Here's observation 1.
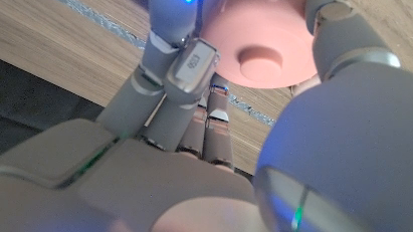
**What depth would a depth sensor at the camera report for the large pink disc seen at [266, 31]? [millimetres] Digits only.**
117

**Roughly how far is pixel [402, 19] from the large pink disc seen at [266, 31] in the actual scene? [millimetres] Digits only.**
93

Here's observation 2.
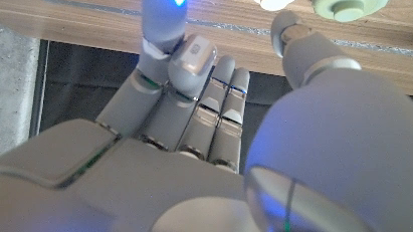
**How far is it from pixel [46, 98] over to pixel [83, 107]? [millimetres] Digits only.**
102

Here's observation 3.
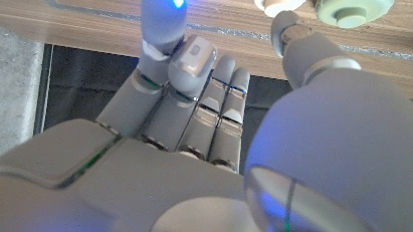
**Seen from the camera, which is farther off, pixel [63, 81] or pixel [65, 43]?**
pixel [63, 81]

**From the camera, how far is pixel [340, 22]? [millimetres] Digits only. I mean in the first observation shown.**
83

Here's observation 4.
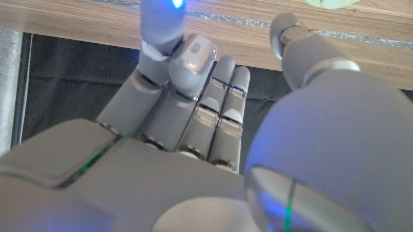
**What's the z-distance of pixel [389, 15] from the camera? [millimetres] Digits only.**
256

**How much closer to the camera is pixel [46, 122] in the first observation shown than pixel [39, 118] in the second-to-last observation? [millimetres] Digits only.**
213

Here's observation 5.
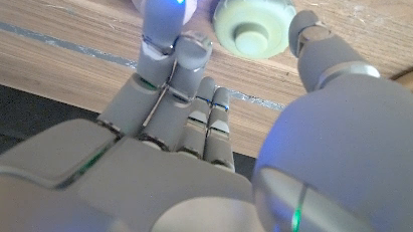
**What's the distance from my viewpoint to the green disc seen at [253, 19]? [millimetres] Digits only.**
151

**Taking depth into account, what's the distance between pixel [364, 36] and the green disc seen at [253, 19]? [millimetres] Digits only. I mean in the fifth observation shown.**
88

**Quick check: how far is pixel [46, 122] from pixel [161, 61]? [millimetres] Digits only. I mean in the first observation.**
404

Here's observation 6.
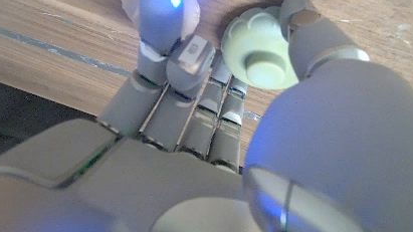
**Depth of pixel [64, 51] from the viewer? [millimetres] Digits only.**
207

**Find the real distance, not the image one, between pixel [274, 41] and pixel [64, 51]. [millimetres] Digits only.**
196

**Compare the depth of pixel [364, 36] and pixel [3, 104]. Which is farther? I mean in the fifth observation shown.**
pixel [3, 104]

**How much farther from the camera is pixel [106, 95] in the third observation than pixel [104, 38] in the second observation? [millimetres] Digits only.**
144

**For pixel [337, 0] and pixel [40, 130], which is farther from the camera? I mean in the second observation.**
pixel [40, 130]

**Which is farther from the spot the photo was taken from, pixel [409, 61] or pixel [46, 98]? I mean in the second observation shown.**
pixel [46, 98]

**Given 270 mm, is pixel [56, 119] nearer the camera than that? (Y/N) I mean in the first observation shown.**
N

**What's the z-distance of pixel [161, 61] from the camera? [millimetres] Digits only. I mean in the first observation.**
96

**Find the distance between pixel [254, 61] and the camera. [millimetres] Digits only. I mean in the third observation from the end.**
514

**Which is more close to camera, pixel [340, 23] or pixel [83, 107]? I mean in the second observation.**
pixel [340, 23]

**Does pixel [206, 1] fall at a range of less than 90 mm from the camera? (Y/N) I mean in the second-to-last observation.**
N

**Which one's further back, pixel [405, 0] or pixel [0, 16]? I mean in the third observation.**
pixel [0, 16]

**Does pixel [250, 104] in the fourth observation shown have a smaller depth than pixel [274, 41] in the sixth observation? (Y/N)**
N

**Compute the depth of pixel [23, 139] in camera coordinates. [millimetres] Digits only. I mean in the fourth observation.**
595

